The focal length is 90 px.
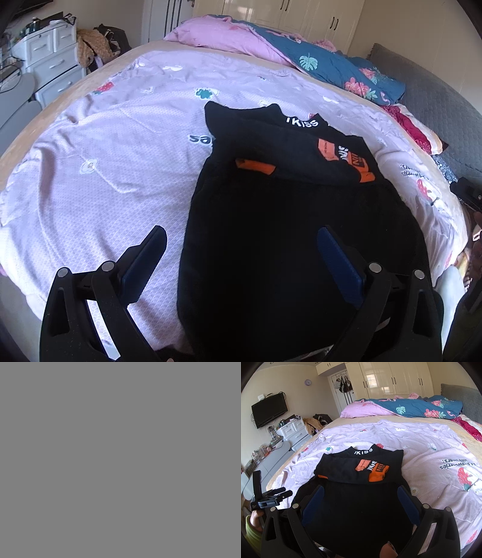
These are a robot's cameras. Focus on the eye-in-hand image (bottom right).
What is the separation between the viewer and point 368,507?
22.5cm

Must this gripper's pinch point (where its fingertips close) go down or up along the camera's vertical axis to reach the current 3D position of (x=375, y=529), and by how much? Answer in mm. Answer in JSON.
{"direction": "down", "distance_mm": 122}

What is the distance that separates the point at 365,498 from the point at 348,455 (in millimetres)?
262

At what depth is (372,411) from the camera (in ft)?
3.51

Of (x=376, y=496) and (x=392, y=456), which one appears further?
(x=392, y=456)

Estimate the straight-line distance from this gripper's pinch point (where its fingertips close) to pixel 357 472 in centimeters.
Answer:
21.7

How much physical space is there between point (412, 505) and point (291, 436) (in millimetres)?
1795

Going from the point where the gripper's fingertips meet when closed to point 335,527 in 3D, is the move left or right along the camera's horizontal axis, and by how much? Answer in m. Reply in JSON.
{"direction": "left", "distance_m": 0.069}

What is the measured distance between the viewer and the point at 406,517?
0.16 meters

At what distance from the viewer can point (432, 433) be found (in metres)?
0.45

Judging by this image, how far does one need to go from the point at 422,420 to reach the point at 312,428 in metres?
1.79

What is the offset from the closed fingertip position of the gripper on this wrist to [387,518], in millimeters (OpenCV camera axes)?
(63, 100, 52)

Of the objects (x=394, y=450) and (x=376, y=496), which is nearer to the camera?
(x=376, y=496)

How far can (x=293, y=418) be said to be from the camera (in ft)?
4.09

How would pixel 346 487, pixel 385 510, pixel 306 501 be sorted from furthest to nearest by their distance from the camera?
pixel 346 487, pixel 385 510, pixel 306 501

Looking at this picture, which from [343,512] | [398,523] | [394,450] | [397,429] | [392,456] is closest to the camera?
[398,523]

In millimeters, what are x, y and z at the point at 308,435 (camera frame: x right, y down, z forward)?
(-1046, -515, 1580)

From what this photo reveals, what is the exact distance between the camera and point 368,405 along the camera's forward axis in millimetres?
1086

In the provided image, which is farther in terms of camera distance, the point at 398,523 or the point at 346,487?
the point at 346,487

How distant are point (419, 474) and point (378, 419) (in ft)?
2.66

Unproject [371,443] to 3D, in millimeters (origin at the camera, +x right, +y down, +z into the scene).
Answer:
(58, -100, 503)

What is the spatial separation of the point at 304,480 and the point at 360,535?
362mm

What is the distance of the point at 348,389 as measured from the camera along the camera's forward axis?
8.244 ft

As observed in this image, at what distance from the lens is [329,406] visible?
8.873ft

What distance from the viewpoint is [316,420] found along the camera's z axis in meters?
1.73

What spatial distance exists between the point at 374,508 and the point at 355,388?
9.431 feet

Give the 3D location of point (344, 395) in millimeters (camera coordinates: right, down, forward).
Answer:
(-584, -2420, 2735)
